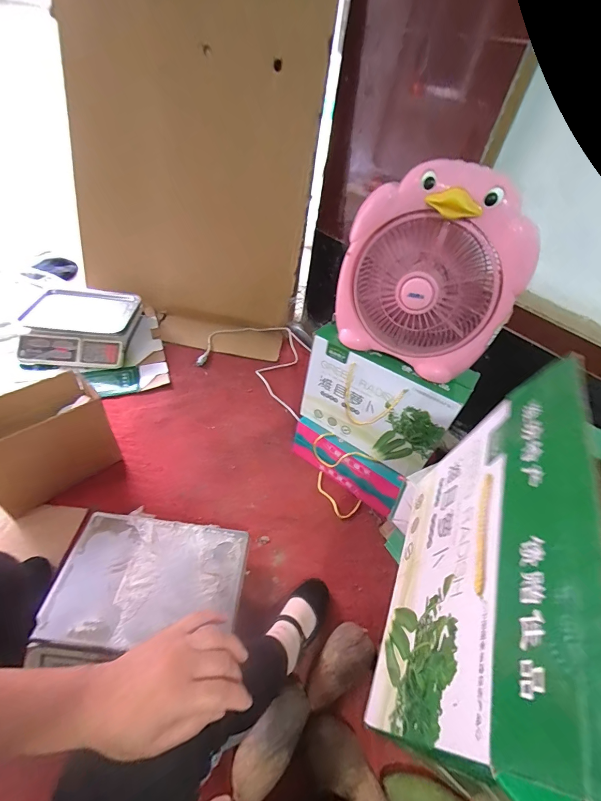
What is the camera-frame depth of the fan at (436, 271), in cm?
66.4
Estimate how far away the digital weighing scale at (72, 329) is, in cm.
125.1
